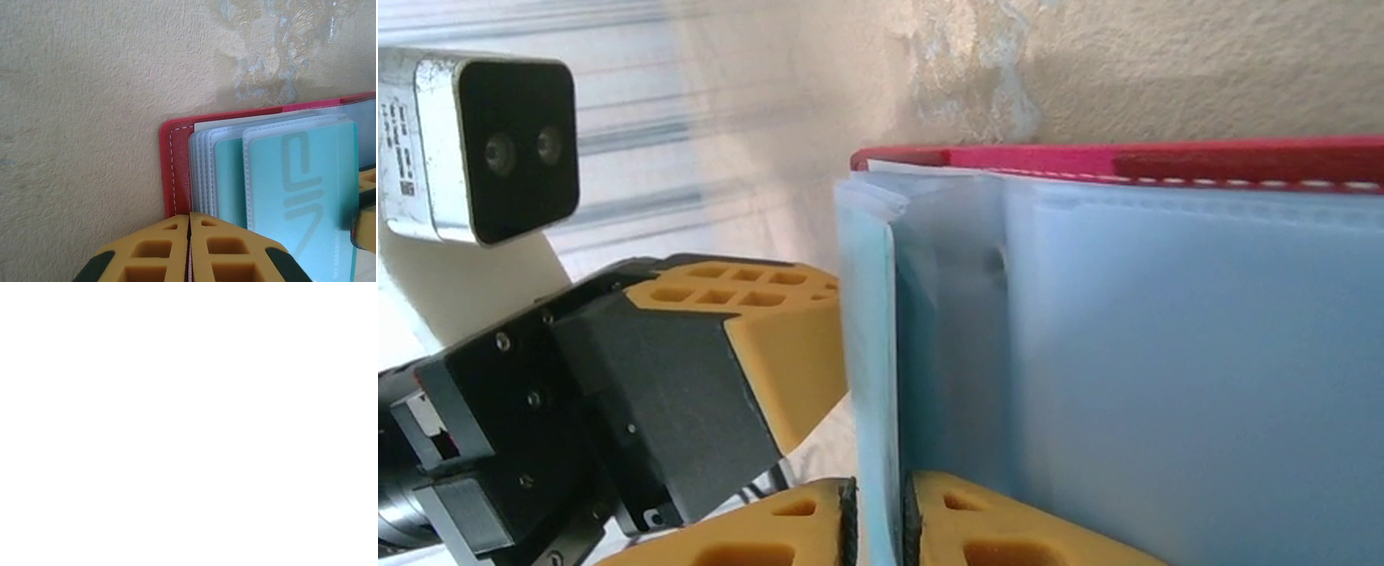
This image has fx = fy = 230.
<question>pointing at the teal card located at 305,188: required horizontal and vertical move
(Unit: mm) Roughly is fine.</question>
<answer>Right 51 millimetres, up 10 millimetres</answer>
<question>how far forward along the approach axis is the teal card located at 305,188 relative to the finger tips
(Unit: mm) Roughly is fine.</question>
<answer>9 millimetres</answer>
